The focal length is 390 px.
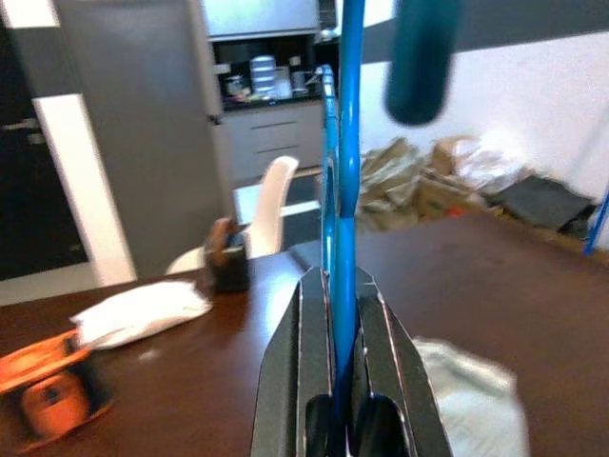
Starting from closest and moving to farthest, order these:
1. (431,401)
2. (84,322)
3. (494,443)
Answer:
1. (431,401)
2. (494,443)
3. (84,322)

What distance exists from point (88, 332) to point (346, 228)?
0.50 m

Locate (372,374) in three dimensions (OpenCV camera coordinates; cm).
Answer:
(1.1, 2.6, 6.7)

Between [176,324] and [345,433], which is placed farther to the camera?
[176,324]

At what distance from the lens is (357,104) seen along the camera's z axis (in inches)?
3.14

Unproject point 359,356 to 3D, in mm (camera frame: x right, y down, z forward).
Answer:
(10, 25, 74)

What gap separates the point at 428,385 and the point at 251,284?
0.52 m

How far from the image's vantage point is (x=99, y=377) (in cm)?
37.9

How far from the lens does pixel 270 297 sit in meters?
0.53

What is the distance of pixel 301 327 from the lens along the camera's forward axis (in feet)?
0.25

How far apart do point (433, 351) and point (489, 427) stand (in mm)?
81

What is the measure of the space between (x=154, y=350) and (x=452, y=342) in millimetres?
339

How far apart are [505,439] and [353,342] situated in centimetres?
28.2

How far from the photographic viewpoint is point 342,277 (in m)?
0.08

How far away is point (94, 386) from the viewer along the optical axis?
14.59 inches

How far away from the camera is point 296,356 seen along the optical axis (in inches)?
2.85

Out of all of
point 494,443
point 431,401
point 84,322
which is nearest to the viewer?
point 431,401

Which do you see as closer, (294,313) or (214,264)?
(294,313)

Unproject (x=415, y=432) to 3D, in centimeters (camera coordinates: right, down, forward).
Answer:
(1.7, 3.3, 6.1)

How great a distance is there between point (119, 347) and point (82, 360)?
0.327ft

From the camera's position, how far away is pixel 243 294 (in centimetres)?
54.6

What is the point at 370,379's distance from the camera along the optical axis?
6.7 centimetres

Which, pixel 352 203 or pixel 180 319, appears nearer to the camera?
pixel 352 203
